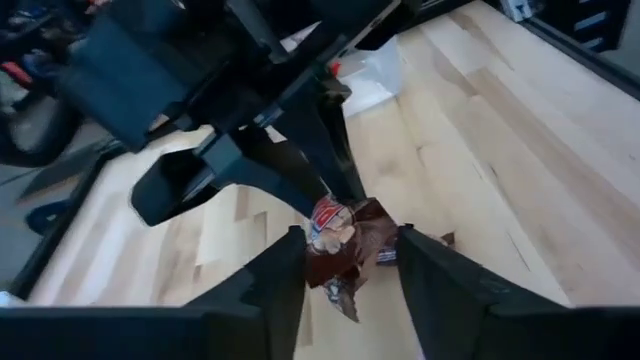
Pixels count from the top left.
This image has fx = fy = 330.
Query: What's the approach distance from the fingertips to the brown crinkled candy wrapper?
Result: About 1.7 centimeters.
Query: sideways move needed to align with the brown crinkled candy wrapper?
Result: Right by 0.2 centimeters.
